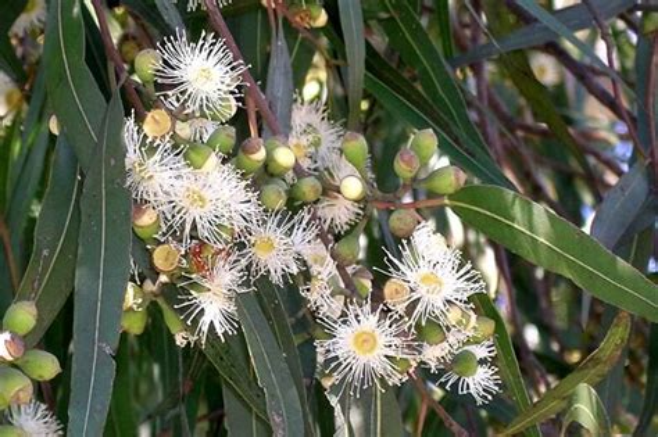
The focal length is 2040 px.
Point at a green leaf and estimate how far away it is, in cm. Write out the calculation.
Location: (53, 242)
Edges: (34, 344), (64, 139)
Span in the image = √((64 − 34)² + (344 − 139)²) = 207 px
Actual span ≈ 5.3 cm
Distance from the camera = focal length × actual span / span in the image = 2040 × 5.3 / 207 = 52.2 cm
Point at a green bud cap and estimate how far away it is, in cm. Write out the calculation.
Location: (39, 365)
Edges: (17, 360), (60, 371)
Span in the image = √((60 − 17)² + (371 − 360)²) = 44 px
Actual span ≈ 1.1 cm
Distance from the camera = focal length × actual span / span in the image = 2040 × 1.1 / 44 = 51.0 cm
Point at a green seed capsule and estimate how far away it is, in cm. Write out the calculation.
Location: (444, 181)
Edges: (418, 186), (465, 175)
Span in the image = √((465 − 418)² + (186 − 175)²) = 48 px
Actual span ≈ 1.3 cm
Distance from the camera = focal length × actual span / span in the image = 2040 × 1.3 / 48 = 55.2 cm
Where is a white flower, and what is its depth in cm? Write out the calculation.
Location: (433, 278)
Edges: (403, 242), (464, 310)
Span in the image = √((464 − 403)² + (310 − 242)²) = 91 px
Actual span ≈ 2.4 cm
Distance from the camera = focal length × actual span / span in the image = 2040 × 2.4 / 91 = 53.8 cm
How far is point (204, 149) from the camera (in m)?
0.506
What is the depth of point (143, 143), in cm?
51.6
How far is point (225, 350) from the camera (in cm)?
53.2
